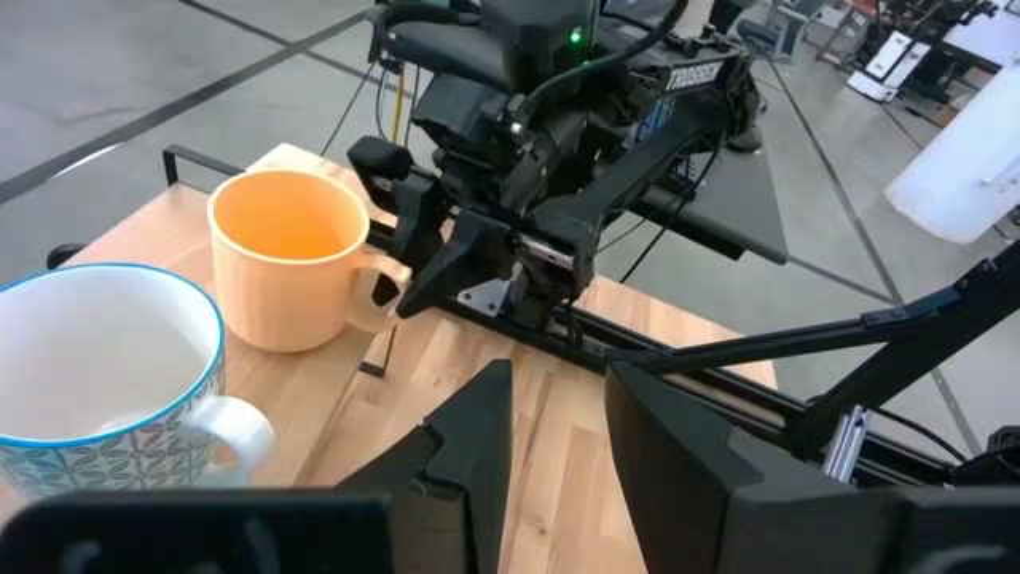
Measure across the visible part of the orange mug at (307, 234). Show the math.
Real size ≈ 10.9 cm
Edge pixels: (300, 172), (320, 343)
Size in pixels = sqrt((320 - 300)^2 + (343 - 172)^2) = 172 px
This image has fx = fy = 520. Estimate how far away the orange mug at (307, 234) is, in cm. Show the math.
Depth = focal length * real size / size in pixels = 520 * 10.9 / 172 = 33.0 cm
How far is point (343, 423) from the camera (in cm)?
46.9
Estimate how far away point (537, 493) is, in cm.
48.1
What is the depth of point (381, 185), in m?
0.37
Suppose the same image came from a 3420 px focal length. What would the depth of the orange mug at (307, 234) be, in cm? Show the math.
Depth = focal length * real size / size in pixels = 3420 * 10.9 / 172 = 216.7 cm
